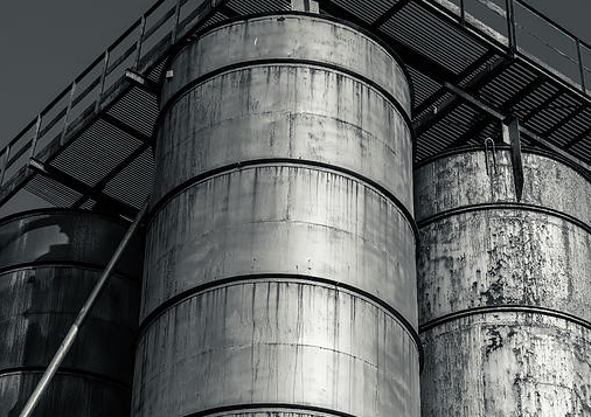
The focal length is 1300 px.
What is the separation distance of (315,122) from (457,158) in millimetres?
3358

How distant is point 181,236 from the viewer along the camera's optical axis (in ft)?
50.3

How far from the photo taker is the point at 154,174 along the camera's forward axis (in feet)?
55.2

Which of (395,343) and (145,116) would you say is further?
(145,116)

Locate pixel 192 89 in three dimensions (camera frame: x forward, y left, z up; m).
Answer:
(16.78, 1.32, 1.53)

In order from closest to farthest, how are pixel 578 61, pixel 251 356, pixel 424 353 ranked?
1. pixel 251 356
2. pixel 424 353
3. pixel 578 61

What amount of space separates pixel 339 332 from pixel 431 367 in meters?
3.00

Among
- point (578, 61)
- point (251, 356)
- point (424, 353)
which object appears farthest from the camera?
point (578, 61)

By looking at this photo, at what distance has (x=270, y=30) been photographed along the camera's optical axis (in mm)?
16715

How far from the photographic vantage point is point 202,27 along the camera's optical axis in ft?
61.6

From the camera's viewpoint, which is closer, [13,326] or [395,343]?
[395,343]

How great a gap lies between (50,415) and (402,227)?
17.1 feet

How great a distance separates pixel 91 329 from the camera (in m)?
17.8

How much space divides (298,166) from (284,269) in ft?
4.77

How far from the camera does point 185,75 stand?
17063mm

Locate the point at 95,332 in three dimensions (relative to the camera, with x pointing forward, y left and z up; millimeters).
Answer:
(17778, 2687, -1662)

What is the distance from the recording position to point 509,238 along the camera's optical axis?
57.3ft

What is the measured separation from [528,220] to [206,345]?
552cm

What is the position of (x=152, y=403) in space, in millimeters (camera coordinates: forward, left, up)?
(14370, 1552, -2120)

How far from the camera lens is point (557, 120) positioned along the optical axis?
66.1 feet

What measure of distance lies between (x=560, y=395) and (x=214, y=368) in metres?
4.75

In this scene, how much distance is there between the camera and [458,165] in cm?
1834

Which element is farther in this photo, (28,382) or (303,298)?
(28,382)
